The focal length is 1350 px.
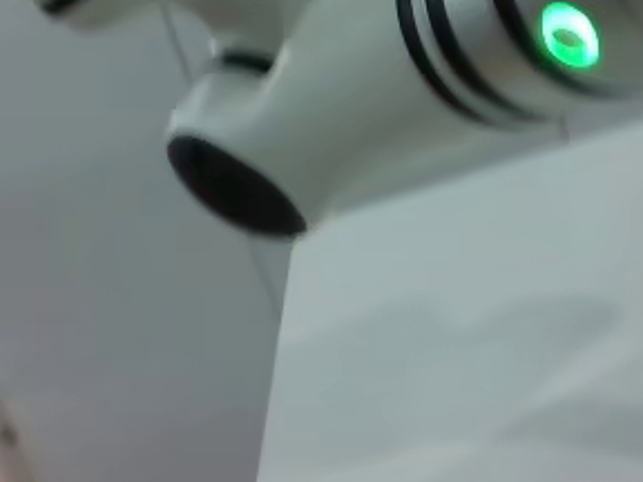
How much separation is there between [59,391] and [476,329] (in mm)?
772

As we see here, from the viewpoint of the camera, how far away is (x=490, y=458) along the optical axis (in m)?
0.405

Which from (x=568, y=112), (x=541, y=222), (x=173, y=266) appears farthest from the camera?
(x=173, y=266)

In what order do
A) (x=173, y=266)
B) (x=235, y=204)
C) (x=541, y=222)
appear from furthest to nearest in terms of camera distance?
1. (x=173, y=266)
2. (x=541, y=222)
3. (x=235, y=204)

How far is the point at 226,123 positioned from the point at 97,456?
0.904 m

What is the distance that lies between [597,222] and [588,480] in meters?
0.164

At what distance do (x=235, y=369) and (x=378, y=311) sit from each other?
0.680 meters

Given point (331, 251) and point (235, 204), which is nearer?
point (235, 204)

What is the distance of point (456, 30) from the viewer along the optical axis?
283mm

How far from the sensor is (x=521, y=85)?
28.0 cm

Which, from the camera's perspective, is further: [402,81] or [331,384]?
[331,384]

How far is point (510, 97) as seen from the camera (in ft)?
0.935

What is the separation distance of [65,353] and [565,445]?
0.830 metres

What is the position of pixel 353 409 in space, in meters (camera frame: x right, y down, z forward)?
(0.011, 0.057, 0.459)

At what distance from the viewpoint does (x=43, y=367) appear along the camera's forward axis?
3.863ft

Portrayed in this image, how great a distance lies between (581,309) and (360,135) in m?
0.166

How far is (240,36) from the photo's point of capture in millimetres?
367

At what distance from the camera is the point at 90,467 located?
1222mm

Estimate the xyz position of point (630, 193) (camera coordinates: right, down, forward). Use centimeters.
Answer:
(12.3, -1.9, 53.5)

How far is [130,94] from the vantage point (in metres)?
1.076

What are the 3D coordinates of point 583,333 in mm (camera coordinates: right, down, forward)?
(88, 31, 452)

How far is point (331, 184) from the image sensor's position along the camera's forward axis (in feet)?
1.154

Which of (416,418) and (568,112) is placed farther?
(416,418)
